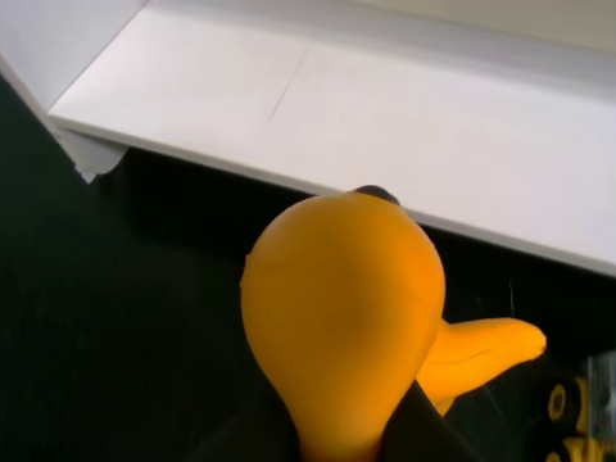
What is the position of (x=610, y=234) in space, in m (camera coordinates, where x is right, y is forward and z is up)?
(0.178, 0.239, -0.002)

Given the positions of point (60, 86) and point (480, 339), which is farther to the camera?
point (60, 86)

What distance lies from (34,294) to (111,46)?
21.3cm

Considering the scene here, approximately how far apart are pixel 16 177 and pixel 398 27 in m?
0.38

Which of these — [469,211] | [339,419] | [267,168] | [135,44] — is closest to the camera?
[339,419]

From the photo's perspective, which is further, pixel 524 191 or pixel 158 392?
pixel 158 392

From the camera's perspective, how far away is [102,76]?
0.33m

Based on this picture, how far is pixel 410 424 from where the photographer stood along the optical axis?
0.07 meters

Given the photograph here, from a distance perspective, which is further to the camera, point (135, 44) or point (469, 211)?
point (135, 44)

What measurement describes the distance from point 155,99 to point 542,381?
0.35 m

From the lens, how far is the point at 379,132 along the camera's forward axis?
0.29 metres

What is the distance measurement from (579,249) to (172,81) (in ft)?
1.00

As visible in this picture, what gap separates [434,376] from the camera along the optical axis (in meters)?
0.11

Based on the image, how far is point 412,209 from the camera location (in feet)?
0.83

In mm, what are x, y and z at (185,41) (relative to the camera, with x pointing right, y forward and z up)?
(-102, 349, 158)

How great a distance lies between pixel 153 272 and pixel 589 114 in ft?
1.16

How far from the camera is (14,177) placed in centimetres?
40.5

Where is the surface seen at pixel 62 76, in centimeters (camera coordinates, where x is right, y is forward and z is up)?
(-18.4, 31.4, 11.6)

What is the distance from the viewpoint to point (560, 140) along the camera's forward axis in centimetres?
27.8

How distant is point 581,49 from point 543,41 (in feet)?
0.10

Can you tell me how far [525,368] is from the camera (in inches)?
11.54

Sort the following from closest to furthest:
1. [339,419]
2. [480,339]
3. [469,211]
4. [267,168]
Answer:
1. [339,419]
2. [480,339]
3. [469,211]
4. [267,168]

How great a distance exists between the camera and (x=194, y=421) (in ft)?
0.93
